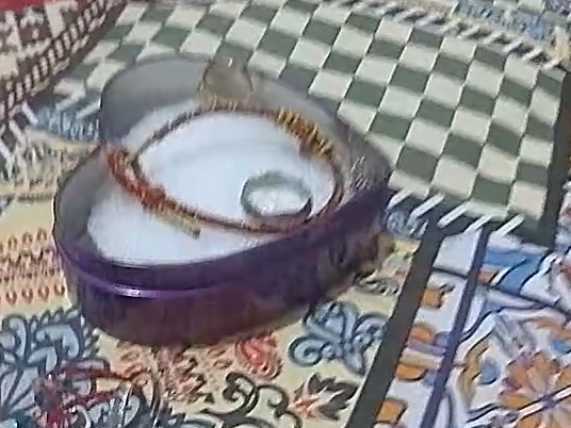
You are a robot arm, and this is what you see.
Should someone behind the camera, looking the same way, grab the purple heart-shaped box seen at (148,303) with their right or left hand if they want to reach across their body?
Right.

Which way should a virtual pan shift the view, right or left, so that the purple heart-shaped box seen at (148,303) drifts toward the edge?
Right.

